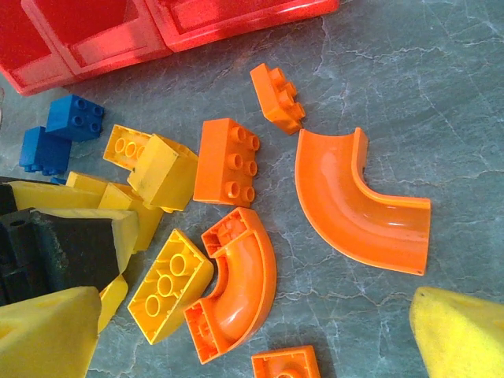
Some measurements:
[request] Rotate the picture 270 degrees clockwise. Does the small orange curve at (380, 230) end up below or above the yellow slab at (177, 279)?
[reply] above
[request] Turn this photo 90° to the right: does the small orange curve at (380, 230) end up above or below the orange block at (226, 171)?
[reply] below
